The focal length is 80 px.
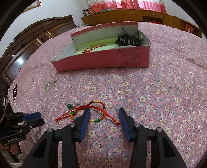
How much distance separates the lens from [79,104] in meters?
0.144

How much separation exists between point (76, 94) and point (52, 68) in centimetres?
22.0

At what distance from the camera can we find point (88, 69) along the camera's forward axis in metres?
0.200

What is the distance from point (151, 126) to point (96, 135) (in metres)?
0.082

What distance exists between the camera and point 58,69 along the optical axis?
22.7 cm

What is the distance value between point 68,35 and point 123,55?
2.565 feet

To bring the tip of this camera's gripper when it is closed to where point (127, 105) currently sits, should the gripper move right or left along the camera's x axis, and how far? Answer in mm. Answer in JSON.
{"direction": "right", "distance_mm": 36}

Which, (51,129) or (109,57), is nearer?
(51,129)

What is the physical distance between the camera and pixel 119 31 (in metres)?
0.225

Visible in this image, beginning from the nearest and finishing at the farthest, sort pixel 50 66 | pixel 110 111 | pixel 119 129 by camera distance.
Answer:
pixel 119 129, pixel 110 111, pixel 50 66

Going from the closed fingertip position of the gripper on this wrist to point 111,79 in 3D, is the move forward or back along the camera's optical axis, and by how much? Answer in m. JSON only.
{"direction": "forward", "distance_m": 0.034}

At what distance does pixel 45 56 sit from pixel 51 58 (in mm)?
257

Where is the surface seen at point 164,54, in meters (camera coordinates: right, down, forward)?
(0.170, -0.101, 0.158)

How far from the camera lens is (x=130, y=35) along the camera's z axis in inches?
8.65

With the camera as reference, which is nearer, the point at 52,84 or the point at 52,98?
the point at 52,98

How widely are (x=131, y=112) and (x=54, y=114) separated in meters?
0.156

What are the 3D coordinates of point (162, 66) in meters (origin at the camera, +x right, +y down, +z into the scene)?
(0.132, -0.053, 0.137)

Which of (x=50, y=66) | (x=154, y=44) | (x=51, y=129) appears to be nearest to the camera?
(x=51, y=129)

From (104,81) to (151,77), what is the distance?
0.097 meters

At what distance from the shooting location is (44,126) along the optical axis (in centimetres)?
13.1

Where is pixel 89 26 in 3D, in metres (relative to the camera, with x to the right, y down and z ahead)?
(-0.245, -1.106, 1.047)

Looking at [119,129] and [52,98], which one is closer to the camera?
[119,129]

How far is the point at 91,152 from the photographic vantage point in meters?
0.087

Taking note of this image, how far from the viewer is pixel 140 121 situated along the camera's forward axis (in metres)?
0.101

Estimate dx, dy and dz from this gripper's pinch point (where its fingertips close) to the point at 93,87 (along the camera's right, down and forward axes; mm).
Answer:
(-22, -42, 33)

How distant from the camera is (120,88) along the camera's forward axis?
144 millimetres

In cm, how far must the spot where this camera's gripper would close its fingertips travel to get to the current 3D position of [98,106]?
1.3
